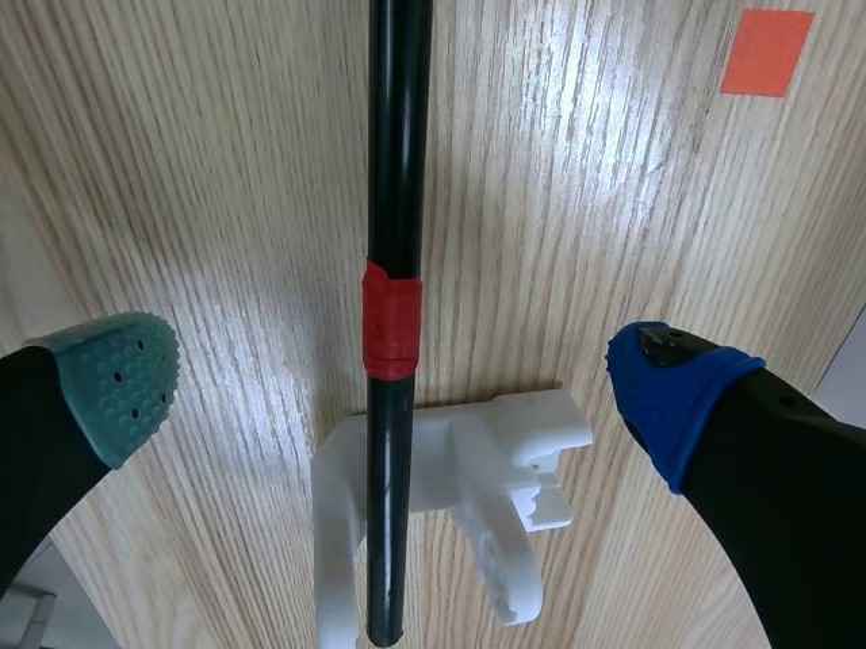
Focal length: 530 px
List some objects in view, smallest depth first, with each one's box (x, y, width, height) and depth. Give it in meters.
black rod: [367, 0, 65, 646]; 0.087 m
red square sticker: [720, 9, 95, 88]; 0.127 m
white plastic bracket: [311, 389, 280, 260]; 0.155 m

